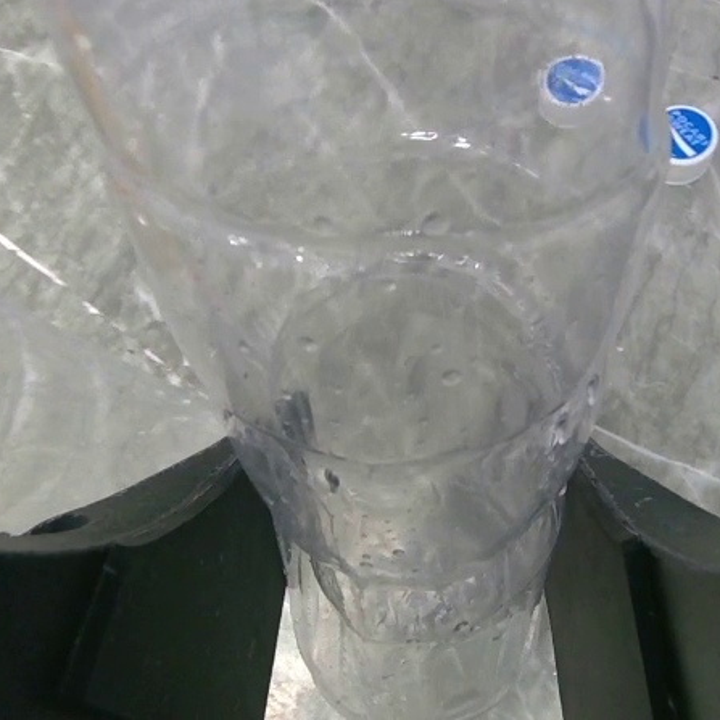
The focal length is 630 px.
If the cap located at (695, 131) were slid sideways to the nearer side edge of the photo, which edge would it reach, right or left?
Right

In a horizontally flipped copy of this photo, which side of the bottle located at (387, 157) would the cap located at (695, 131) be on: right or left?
Left

